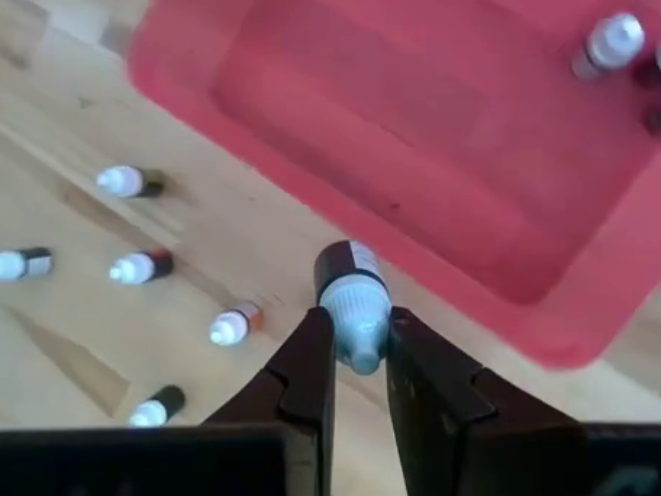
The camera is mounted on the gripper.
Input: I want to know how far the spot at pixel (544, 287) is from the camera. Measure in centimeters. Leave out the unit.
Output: 25.8
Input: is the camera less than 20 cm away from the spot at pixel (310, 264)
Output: No.
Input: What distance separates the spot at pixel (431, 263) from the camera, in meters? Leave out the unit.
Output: 0.268
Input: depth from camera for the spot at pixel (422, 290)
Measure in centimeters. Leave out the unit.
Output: 27.2
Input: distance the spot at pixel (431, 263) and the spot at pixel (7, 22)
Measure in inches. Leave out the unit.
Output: 12.5
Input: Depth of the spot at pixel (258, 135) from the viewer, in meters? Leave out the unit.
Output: 0.281
